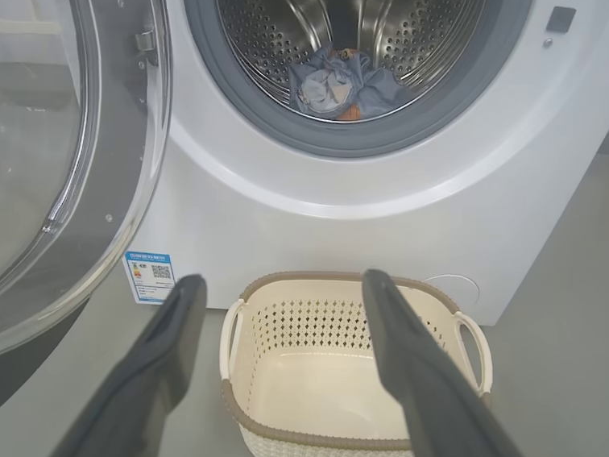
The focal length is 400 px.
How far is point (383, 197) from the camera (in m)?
0.49
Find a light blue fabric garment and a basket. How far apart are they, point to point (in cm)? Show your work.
Light blue fabric garment: at (333, 81), depth ≈ 53.9 cm
Basket: at (315, 409), depth ≈ 52.4 cm
Offset in the image plane ≈ 44.0 cm
Depth offset = 53.9 − 52.4 = 1.5 cm
Total distance = √(offset in the image plane² + depth offset²) = √(44.0² + 1.5²) = 44.0 cm
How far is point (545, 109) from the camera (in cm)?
40.7
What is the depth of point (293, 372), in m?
0.56
